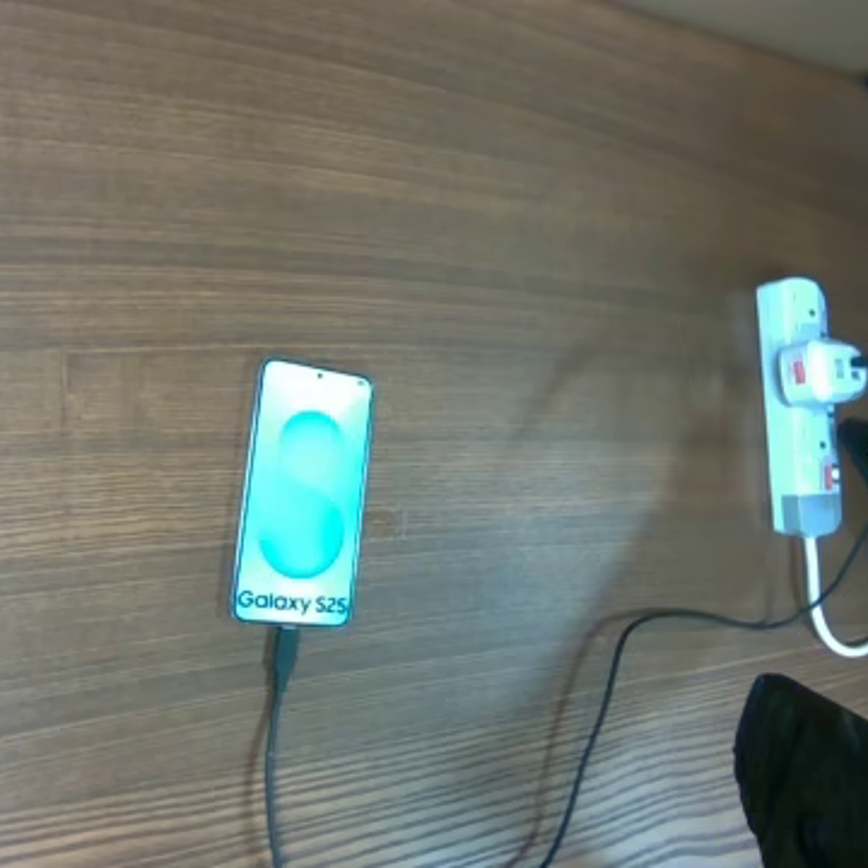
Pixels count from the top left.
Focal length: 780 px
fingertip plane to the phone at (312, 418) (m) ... 0.335
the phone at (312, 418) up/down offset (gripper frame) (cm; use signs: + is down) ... 11.5
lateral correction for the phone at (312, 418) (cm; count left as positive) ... 3.3
